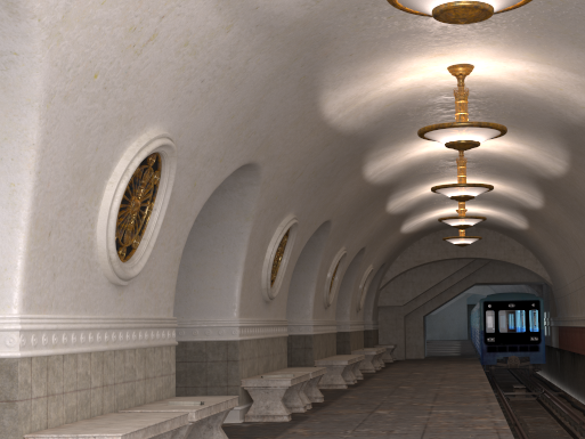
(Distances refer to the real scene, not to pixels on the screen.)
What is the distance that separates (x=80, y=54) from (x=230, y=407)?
3913mm

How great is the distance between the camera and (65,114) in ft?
20.8

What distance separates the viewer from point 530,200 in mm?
20755

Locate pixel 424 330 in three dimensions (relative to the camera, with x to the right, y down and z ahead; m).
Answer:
(4.45, 3.73, 33.75)

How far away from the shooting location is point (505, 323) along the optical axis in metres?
33.5

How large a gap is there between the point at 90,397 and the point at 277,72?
3445 mm

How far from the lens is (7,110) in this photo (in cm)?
602

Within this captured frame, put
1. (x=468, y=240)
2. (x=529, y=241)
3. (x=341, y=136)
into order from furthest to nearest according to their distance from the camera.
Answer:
(x=529, y=241)
(x=468, y=240)
(x=341, y=136)

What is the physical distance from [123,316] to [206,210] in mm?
3931

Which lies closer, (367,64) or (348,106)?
(367,64)

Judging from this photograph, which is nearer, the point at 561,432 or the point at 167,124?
the point at 167,124

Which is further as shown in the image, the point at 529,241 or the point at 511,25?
the point at 529,241

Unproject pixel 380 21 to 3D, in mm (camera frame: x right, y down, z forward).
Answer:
(806, -1814, 9251)

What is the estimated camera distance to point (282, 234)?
13.4 m

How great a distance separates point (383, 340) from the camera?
31859 millimetres

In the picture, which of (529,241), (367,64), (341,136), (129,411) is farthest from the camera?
(529,241)

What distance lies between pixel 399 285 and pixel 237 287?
1948 cm

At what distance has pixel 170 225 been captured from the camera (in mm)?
9015

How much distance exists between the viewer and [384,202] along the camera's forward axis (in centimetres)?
1979

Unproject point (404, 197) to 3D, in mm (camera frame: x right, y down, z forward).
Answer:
(2300, -446, 20696)

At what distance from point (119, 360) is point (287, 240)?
641 centimetres

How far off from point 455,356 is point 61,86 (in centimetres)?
2908

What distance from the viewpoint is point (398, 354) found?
1249 inches
